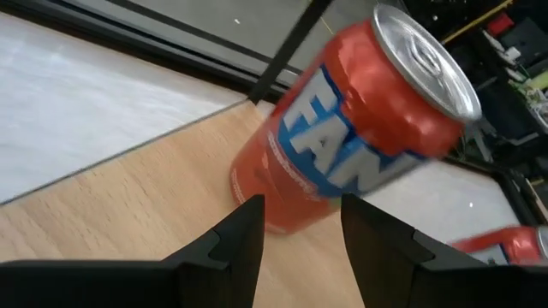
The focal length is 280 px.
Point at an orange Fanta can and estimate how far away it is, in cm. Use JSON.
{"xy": [351, 136], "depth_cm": 9.9}
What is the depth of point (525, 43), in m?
1.76
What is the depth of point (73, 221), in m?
0.12
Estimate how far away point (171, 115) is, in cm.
23.1
